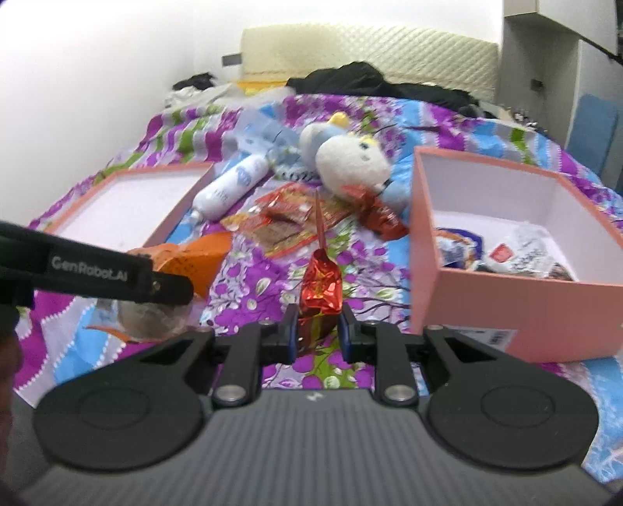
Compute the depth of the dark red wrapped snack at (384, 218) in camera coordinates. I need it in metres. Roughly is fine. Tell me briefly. The dark red wrapped snack at (384, 218) sits about 0.43 m away.
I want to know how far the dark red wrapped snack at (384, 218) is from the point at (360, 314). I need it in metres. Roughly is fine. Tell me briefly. 0.18 m
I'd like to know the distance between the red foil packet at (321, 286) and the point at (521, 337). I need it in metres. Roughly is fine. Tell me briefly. Roughly 0.22 m in a straight line.
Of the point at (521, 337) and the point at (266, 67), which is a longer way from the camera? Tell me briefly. The point at (266, 67) is more distant.
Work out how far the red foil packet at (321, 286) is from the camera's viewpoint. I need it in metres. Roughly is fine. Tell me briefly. Maybe 0.14 m.
